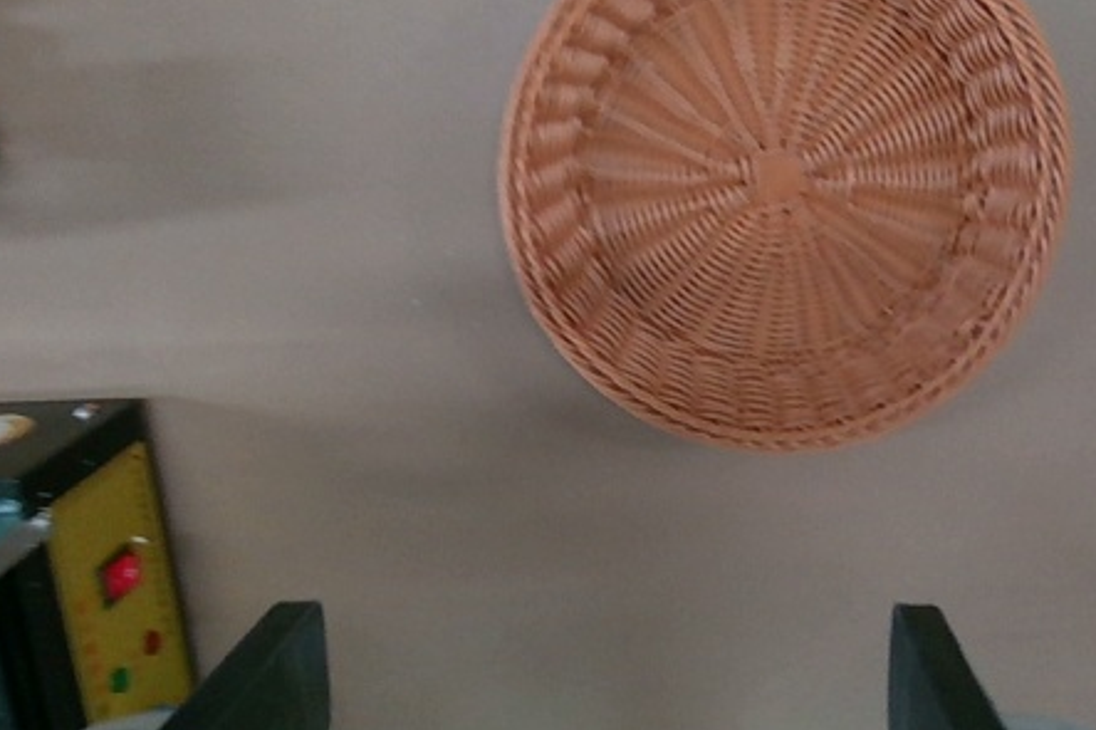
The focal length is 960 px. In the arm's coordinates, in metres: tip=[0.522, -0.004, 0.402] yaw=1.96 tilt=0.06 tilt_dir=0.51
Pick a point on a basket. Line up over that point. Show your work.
Basket: at (787, 164)
Where the gripper would land: (656, 247)
Error right in the image: about 0.074 m
Error up in the image: about 0.046 m
Image right, in the arm's axes = (cos(yaw), sin(yaw)) = (cos(1.96), sin(1.96)) = (-0.379, 0.925)
Image up, in the arm's axes = (-sin(yaw), cos(yaw)) = (-0.925, -0.379)
Move = error right * image right + error up * image up = 0.074 * (-0.379, 0.925) + 0.046 * (-0.925, -0.379) = (-0.071, 0.051) m
Target = tip + move = (0.522, -0.004) + (-0.071, 0.051) = (0.451, 0.047) m
Distance to move = sqrt((-0.071)^2 + 0.051^2) = 0.087 m
Lined up to begin with (within 0.02 m)? 0.087 >= 0.02, so no
